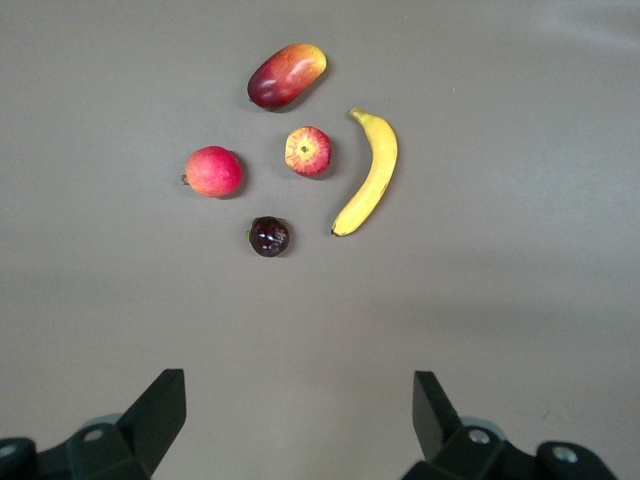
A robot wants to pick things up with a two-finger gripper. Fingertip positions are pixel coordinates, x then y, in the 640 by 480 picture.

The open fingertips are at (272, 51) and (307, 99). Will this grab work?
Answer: Yes

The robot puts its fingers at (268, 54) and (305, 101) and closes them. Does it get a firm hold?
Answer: Yes

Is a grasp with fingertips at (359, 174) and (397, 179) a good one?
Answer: Yes

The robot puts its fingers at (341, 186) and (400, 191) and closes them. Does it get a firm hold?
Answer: Yes

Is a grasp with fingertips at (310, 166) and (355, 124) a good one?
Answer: No

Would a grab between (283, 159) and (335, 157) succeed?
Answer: Yes

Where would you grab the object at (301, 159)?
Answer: [[286, 173], [333, 133]]

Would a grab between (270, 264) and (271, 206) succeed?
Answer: Yes

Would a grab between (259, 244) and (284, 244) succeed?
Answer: No

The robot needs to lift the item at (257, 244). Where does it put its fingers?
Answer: [[261, 209], [280, 261]]

